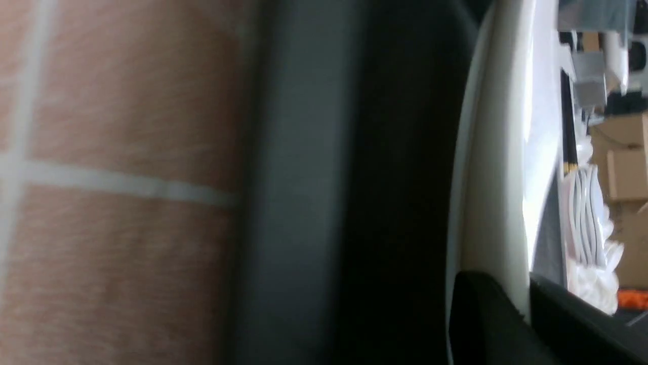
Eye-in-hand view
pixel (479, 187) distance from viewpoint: 11.7 centimetres
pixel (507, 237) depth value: 11.0 centimetres
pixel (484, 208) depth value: 11.5 centimetres
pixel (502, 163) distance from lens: 11.6 centimetres
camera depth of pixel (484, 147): 11.9 centimetres
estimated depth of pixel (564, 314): 9.6 centimetres
